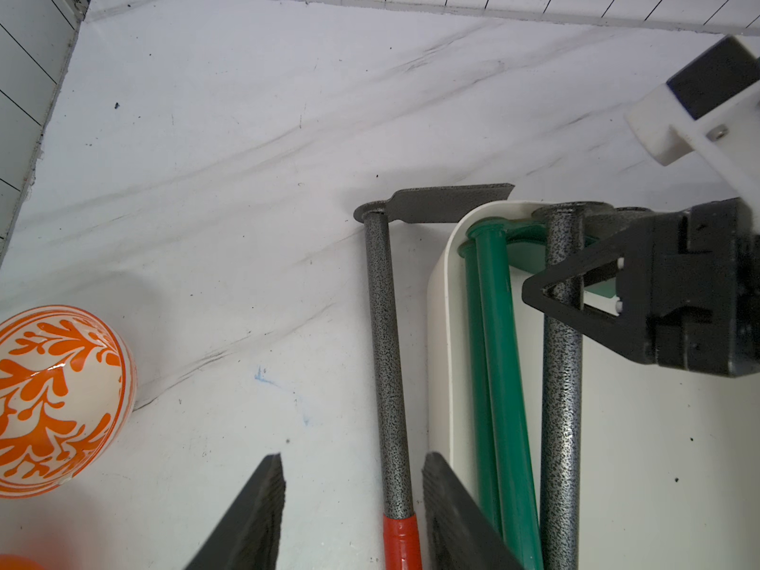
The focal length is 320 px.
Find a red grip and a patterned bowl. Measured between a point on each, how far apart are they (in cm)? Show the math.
Red grip: pixel (399, 531), depth ≈ 23.0 cm
Patterned bowl: pixel (42, 398), depth ≈ 24.2 cm
Difference across the image ≈ 28.2 cm
Depth difference = 24.2 - 23.0 = 1.2 cm
Total distance = √(difference across the image² + depth difference²) = √(28.2² + 1.2²) = 28.2 cm
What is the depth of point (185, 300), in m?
0.286
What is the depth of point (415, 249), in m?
0.304
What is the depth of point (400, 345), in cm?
28.2
